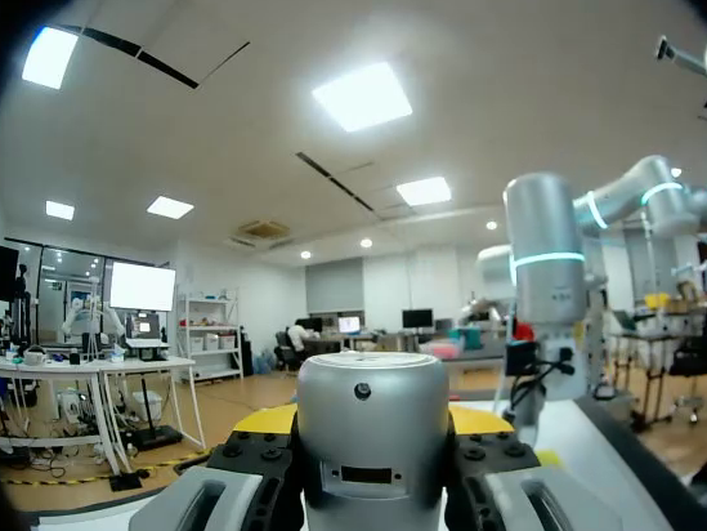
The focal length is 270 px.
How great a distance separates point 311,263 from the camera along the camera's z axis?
19.525ft

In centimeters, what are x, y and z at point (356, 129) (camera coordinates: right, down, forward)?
(0.1, -123.8, 226.6)

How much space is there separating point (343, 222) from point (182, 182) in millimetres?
2566

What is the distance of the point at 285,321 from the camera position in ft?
18.442

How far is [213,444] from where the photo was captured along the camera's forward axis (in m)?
1.699

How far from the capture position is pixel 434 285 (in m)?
4.910

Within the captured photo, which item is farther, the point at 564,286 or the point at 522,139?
the point at 522,139

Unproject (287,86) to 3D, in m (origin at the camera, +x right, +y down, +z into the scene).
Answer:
(-0.520, -1.350, 1.700)

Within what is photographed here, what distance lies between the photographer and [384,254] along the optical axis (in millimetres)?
5380

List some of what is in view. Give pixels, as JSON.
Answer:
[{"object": "silver probe", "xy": [372, 487]}]

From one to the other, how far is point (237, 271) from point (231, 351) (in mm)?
1586

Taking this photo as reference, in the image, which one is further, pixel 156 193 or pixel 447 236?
pixel 447 236

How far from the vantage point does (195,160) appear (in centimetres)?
238.2

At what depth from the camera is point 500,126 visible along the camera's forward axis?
6.675ft

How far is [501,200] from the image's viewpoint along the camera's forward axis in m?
3.488

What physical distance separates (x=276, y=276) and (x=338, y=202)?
2.716m

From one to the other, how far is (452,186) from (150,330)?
3.660m

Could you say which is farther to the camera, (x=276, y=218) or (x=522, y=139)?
(x=276, y=218)
